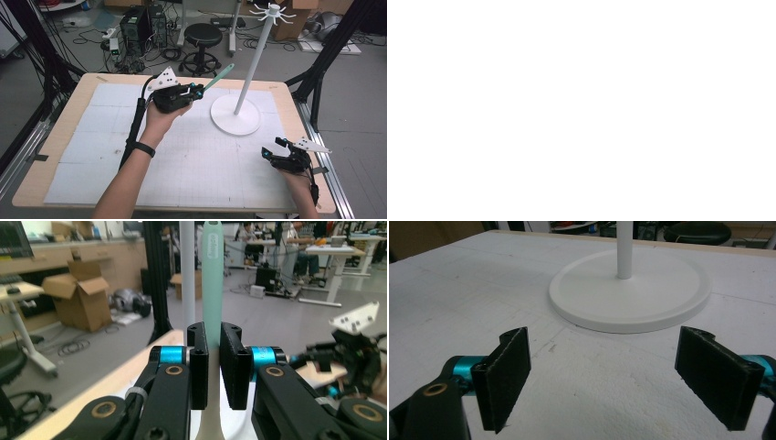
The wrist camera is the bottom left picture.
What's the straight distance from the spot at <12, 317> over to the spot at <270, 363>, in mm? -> About 1862 mm.
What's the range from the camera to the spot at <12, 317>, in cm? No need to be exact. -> About 139 cm.
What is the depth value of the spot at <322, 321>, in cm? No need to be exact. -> About 215 cm.
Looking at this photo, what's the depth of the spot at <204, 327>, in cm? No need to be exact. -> About 10 cm.
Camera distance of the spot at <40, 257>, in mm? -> About 2015 mm.
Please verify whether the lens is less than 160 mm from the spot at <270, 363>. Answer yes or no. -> Yes.
